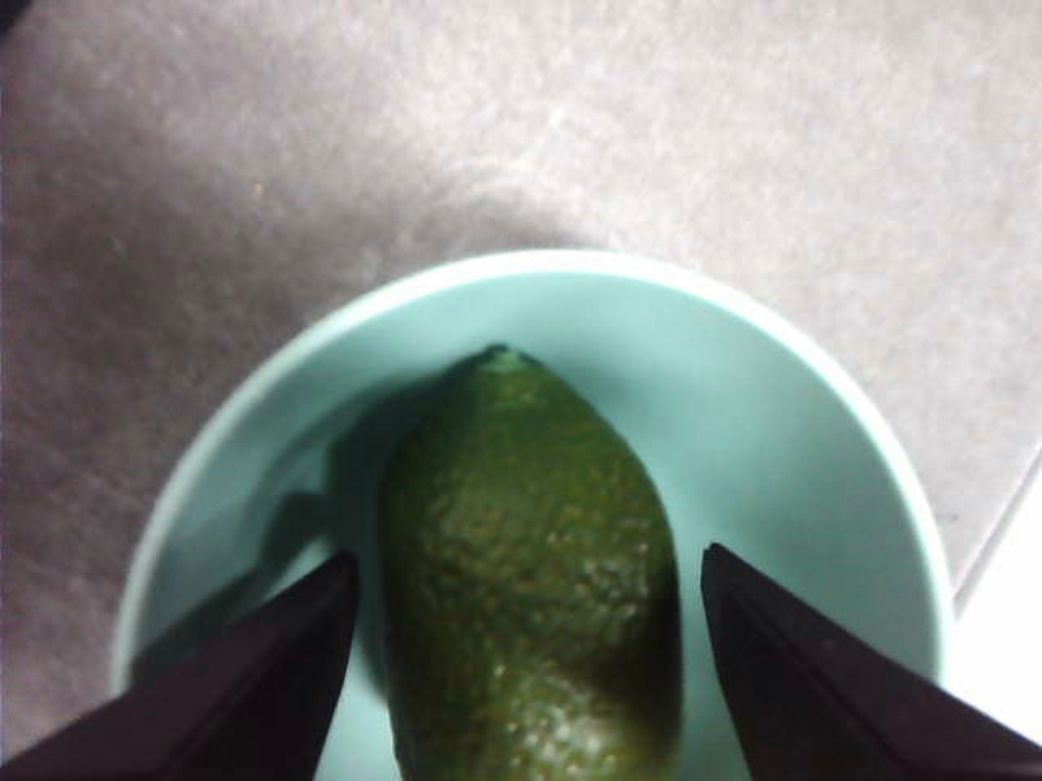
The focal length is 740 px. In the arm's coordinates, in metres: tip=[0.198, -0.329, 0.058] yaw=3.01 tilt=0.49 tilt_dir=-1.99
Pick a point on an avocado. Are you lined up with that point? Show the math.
Avocado: pixel (529, 562)
Where the gripper would land: (539, 569)
Error right in the image ~ -0.005 m
Error up in the image ~ 0.004 m
Image right, in the arm's axes = (cos(yaw), sin(yaw)) = (cos(3.01), sin(3.01)) = (-0.991, 0.131)
Image up, in the arm's axes = (-sin(yaw), cos(yaw)) = (-0.131, -0.991)
Move = error right * image right + error up * image up = -0.005 * (-0.991, 0.131) + 0.004 * (-0.131, -0.991) = (0.004, -0.005) m
New position = tip + move = (0.198, -0.329) + (0.004, -0.005) = (0.202, -0.334) m
Length of the move = sqrt(0.004**2 + (-0.005)**2) = 0.006 m
Lined up (within 0.02 m)? 0.006 < 0.02, so yes
